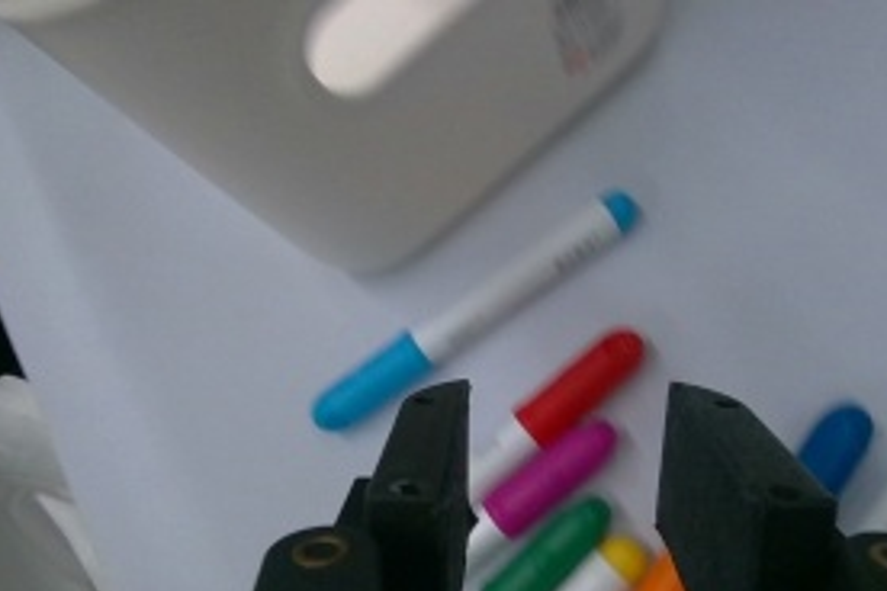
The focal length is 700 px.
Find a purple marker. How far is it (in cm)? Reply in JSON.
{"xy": [525, 499], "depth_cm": 22.1}
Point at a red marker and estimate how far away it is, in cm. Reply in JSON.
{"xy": [605, 364], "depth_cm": 22.7}
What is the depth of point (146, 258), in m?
0.315
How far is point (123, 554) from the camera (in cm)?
27.5
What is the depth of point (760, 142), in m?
0.244
